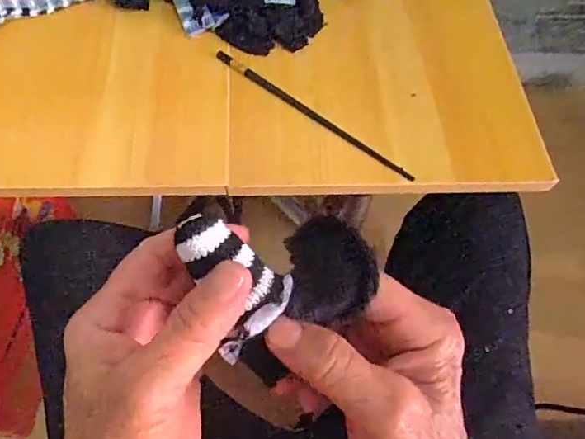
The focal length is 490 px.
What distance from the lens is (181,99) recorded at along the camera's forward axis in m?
0.481

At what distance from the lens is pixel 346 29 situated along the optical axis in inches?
21.95

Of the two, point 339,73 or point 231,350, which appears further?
point 339,73

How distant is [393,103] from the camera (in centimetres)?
50.0

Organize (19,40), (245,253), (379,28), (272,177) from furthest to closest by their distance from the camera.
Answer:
(379,28)
(19,40)
(272,177)
(245,253)

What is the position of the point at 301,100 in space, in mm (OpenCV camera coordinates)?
(9, -120, 492)

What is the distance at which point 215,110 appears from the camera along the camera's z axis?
0.476 meters

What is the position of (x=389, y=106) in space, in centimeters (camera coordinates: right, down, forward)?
(9.7, -11.4, 49.8)

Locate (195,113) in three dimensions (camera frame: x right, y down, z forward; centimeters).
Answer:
(-9.5, -10.4, 47.3)

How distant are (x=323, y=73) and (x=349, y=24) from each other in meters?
0.088

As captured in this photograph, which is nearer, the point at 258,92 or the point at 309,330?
the point at 309,330

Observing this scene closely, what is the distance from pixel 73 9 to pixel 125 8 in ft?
0.190

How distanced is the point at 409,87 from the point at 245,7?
0.193 metres

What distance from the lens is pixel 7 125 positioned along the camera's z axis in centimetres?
44.4

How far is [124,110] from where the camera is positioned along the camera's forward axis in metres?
0.470

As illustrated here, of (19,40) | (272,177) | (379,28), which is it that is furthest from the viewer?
(379,28)

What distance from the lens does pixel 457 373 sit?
207 mm

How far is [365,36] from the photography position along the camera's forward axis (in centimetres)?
55.5

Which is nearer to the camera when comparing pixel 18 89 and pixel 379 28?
pixel 18 89

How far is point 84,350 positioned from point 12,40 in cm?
44.9

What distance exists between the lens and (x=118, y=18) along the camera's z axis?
21.19 inches

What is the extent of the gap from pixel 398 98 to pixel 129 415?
42.1cm
